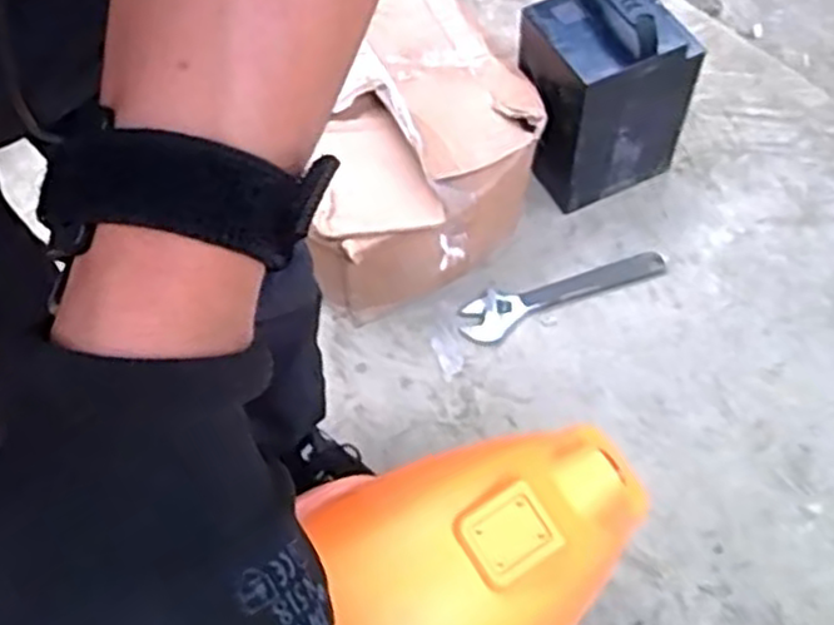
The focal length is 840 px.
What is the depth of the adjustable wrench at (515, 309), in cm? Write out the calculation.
Edge pixels: (459, 333), (655, 252)
True size across the line of sight ~ 28.3 cm
Size in the image = sqrt((655 - 459)**2 + (333 - 252)**2) = 212 px
Distance = focal length * true size / size in the image = 840 * 28.3 / 212 = 112.1 cm
